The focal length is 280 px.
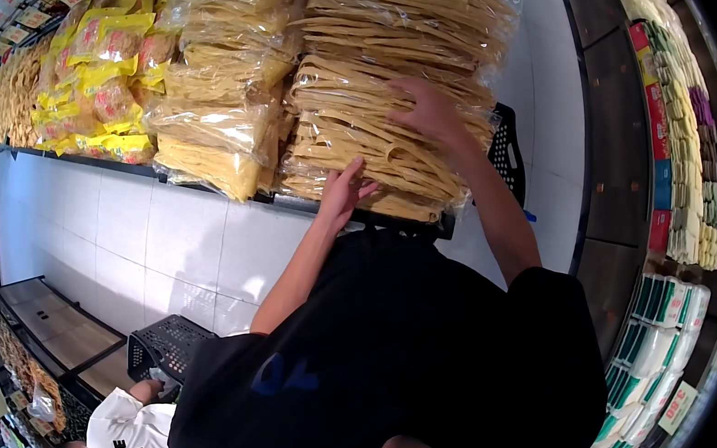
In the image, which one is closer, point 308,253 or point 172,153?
point 308,253

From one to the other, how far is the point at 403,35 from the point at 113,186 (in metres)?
2.17

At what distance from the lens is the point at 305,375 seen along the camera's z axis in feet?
0.77

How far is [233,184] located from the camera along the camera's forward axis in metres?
0.54

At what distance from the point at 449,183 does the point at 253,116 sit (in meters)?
0.41

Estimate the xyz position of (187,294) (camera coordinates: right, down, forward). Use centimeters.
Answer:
(-110.8, 47.9, 156.4)

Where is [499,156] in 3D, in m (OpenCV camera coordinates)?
(0.651, -0.296, 1.136)

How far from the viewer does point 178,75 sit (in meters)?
0.49

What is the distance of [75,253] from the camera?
1.59 metres

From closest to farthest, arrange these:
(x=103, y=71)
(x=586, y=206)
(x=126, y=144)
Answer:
(x=103, y=71) → (x=126, y=144) → (x=586, y=206)

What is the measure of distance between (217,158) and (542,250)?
6.054 ft

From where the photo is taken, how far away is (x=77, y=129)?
47.0cm

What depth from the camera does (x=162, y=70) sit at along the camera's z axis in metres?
0.50

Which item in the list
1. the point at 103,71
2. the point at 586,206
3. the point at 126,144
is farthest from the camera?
the point at 586,206

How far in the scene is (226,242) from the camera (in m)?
1.52

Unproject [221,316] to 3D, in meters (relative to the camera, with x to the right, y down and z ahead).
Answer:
(-0.856, 0.604, 1.574)

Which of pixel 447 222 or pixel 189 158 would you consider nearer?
pixel 189 158

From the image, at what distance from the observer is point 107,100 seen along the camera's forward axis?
45.4 cm

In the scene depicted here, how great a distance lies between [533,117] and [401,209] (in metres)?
1.54

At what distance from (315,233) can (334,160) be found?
0.474 ft

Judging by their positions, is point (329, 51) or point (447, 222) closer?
point (329, 51)

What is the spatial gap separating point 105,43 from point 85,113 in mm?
225

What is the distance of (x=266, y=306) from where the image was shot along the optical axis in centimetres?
44.9
